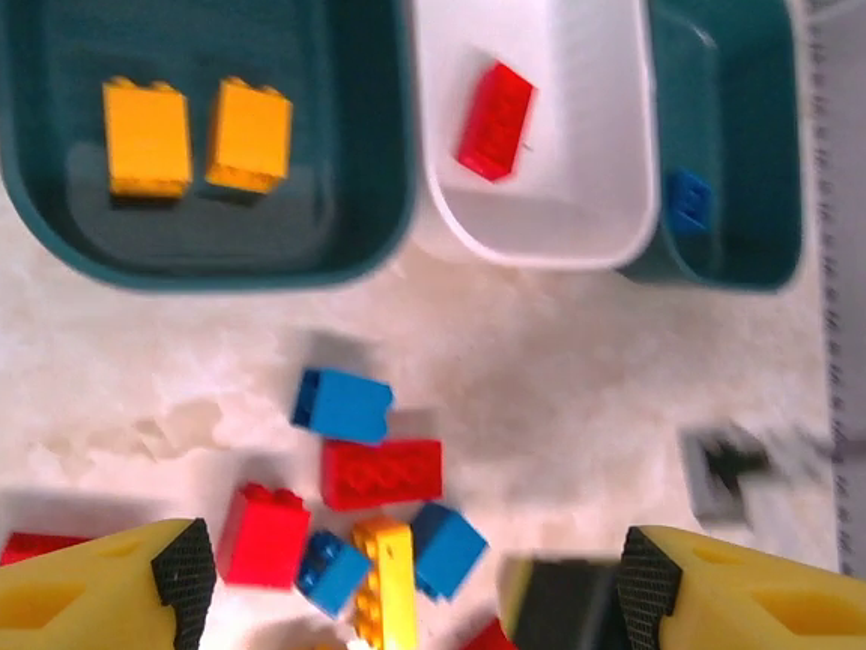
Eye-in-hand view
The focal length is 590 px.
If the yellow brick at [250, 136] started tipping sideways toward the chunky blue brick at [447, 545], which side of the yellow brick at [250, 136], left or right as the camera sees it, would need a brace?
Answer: Right
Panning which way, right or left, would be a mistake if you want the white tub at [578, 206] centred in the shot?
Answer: Left
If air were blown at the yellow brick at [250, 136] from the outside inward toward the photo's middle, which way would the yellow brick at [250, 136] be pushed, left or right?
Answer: Right
